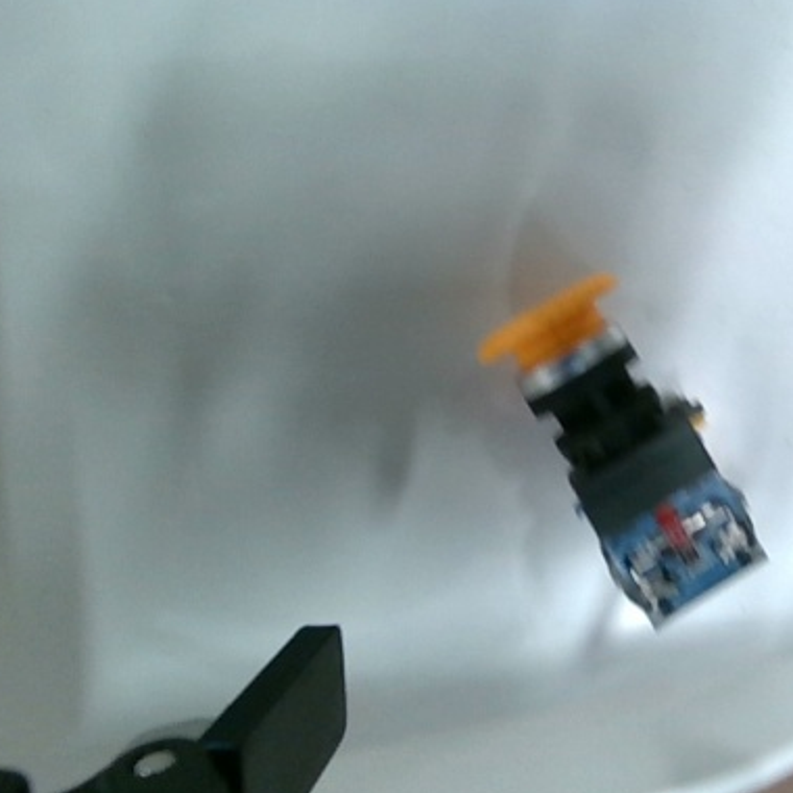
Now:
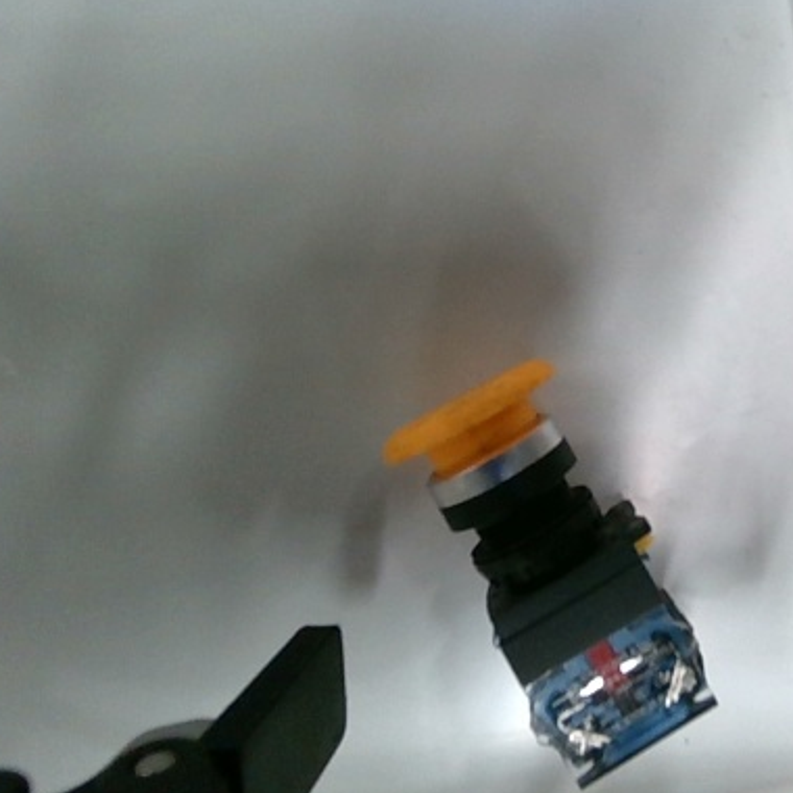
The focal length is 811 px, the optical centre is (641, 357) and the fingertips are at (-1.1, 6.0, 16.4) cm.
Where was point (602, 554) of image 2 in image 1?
[662, 432]
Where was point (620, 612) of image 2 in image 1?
[681, 479]
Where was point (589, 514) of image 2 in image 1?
[651, 399]
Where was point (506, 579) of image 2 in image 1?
[584, 455]
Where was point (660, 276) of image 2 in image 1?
[701, 206]
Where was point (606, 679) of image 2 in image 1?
[672, 536]
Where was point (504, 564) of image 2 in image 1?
[582, 443]
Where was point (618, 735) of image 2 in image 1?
[685, 587]
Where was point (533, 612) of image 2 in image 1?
[608, 479]
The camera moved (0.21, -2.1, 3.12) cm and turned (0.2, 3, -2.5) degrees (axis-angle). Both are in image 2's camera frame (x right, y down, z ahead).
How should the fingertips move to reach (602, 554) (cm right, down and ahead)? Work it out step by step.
Same point in image 1: (662, 432)
Lens distortion: small
With the camera's turn undone = (662, 432) rotated by (-0.2, -3, 2.5) degrees = (616, 435)
Parallax in y = 435 − 554 = -119 px
Pixels from centre = 435 − 357 = 78 px
Depth = (focal length × move down − pixels from centre × move ahead) ÷ parallax = (811 × (-2.1) − 78 × 3.12) ÷ (-119) = (-1703.1 − 243.36) ÷ (-119) = -1946.46 ÷ (-119) = 16.4 cm
Right of the camera = (x − centre x) × depth ÷ focal length = (602 − 641) × 16.4 ÷ 811 = -0.8 cm
Down from the camera = (y − centre y) × depth ÷ focal length = (554 − 357) × 16.4 ÷ 811 = 4.0 cm
From the fingertips = (right, down, depth) − fingertips = (-0.8, 4.0, 16.4) − (-1.1, 6.0, 16.4) = (0.3, -2.0, 0.0) cm
Between the fingers? no
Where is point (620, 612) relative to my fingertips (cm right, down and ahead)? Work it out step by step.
Same point in image 1: (681, 479)
Lens distortion: small
With the camera's turn undone = (681, 479) rotated by (-0.2, -3, 2.5) degrees = (633, 482)
Parallax in y = 482 − 612 = -130 px
Pixels from centre = 482 − 357 = 125 px
Depth = (focal length × move down − pixels from centre × move ahead) ÷ parallax = (811 × (-2.1) − 125 × 3.12) ÷ (-130) = (-1703.1 − 390) ÷ (-130) = -2093.1 ÷ (-130) = 16.1 cm
Right of the camera = (x − centre x) × depth ÷ focal length = (620 − 641) × 16.1 ÷ 811 = -0.4 cm
Down from the camera = (y − centre y) × depth ÷ focal length = (612 − 357) × 16.1 ÷ 811 = 5.1 cm
From the fingertips = (right, down, depth) − fingertips = (-0.4, 5.1, 16.1) − (-1.1, 6.0, 16.4) = (0.7, -0.9, -0.3) cm
Between the fingers? yes
